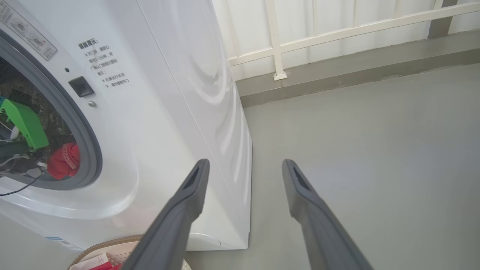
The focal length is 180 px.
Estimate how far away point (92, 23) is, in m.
0.148
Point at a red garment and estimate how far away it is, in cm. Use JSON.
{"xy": [64, 161], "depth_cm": 30.1}
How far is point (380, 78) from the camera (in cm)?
87.0
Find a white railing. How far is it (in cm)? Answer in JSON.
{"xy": [440, 12], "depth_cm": 72.2}
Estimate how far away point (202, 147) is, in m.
0.271
